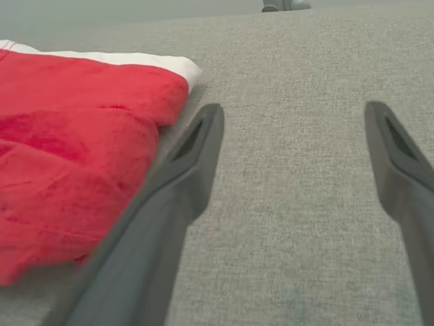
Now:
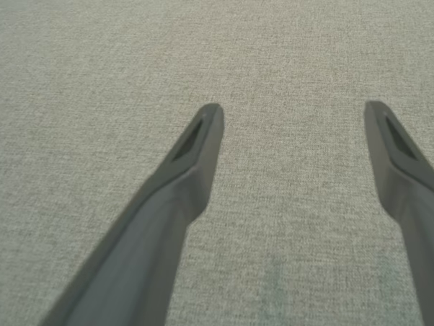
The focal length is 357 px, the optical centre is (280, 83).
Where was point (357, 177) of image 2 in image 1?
[385, 274]
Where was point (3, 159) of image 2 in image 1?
hidden
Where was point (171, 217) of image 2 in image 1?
on the gripper
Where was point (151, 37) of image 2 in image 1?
hidden
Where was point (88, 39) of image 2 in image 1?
hidden
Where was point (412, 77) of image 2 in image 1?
out of view
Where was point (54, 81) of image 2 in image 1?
hidden
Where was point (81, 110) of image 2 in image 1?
hidden
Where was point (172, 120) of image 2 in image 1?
hidden
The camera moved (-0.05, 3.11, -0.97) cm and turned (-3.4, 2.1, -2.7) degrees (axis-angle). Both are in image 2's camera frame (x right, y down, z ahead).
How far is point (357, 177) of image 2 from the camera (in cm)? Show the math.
In image 1: (385, 274)
Lens distortion: small
Without the rotation = (385, 274) rotated by (3.4, -2.1, 2.7) degrees = (360, 250)
Parallax in y = 250 − 177 = 73 px
Pixels from centre = 250 − 83 = 167 px
Depth = (focal length × move down − pixels from centre × move ahead) / parallax = (357 × 3.11 − 167 × (-0.97)) / 73 = (1110.27 − (-161.99)) / 73 = 1272.26 / 73 = 17.4 cm
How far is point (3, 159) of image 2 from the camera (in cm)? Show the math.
In image 1: hidden, so can't triangulate
Depth by eye ≈ 20.1 cm
